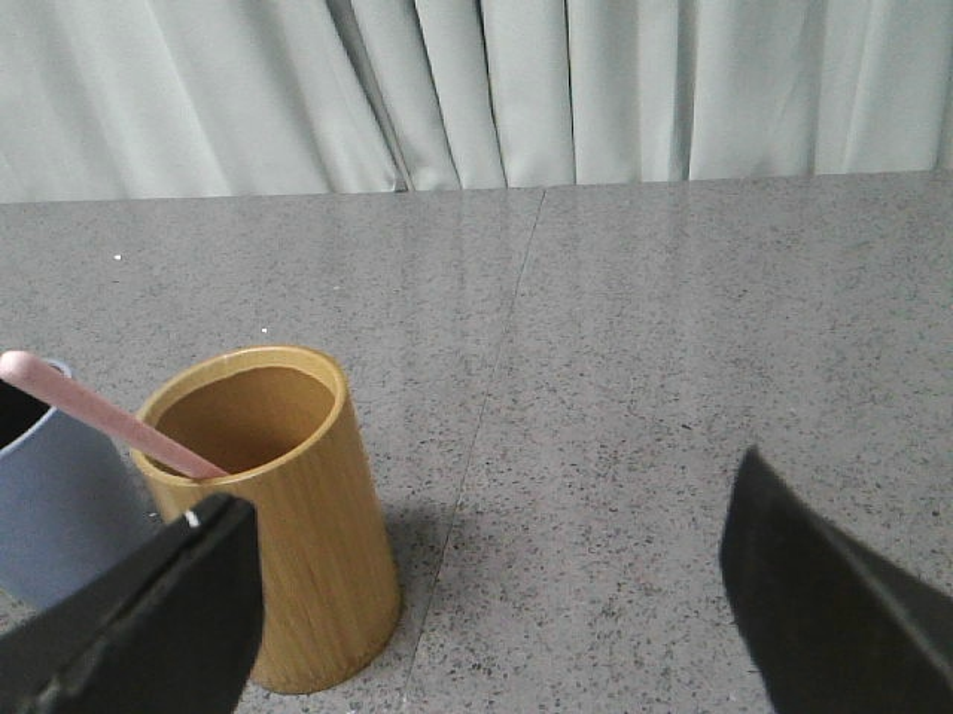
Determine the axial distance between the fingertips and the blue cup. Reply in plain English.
160 mm or so.
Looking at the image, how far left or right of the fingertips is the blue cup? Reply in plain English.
166 mm to the left, approximately.
